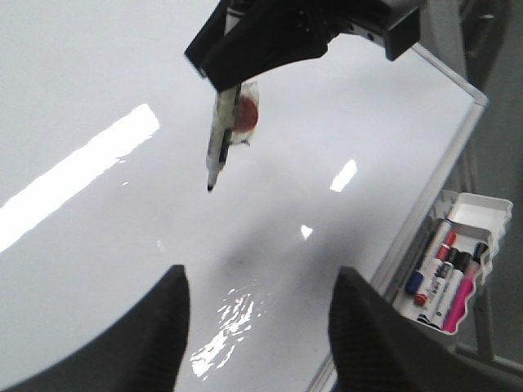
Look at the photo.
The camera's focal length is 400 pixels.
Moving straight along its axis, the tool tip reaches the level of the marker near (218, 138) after 0.157 m.
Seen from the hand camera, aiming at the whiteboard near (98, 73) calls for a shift up.
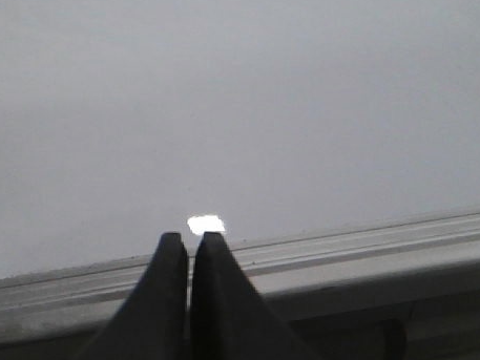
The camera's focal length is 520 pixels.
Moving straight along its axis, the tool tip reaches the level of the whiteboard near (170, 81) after 0.072 m.
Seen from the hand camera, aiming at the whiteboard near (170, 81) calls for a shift up.
